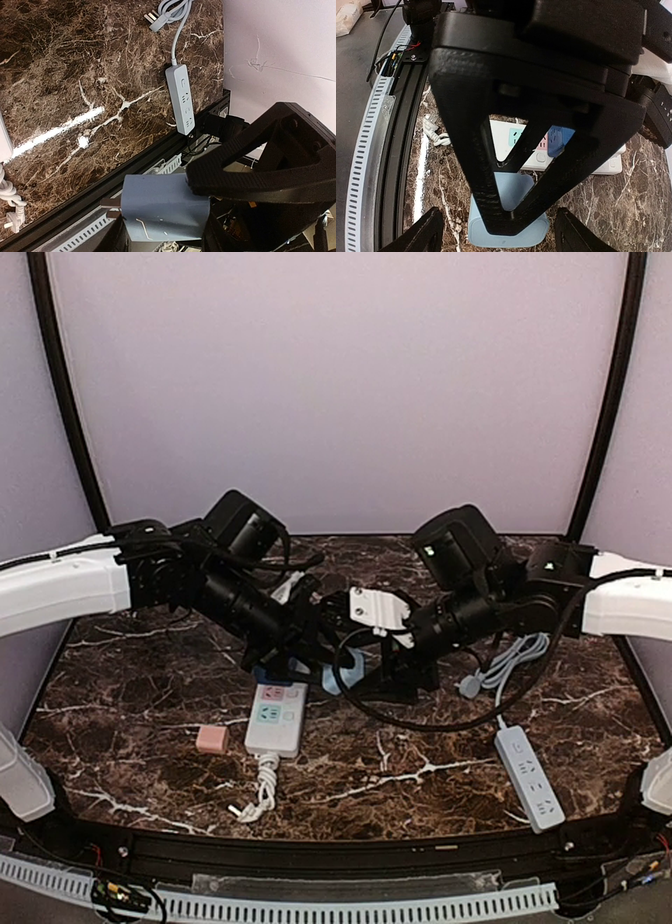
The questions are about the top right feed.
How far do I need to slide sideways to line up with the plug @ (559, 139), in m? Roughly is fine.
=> right by 0.09 metres
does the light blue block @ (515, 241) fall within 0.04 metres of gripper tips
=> yes
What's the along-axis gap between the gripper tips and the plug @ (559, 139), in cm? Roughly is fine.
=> approximately 17 centimetres
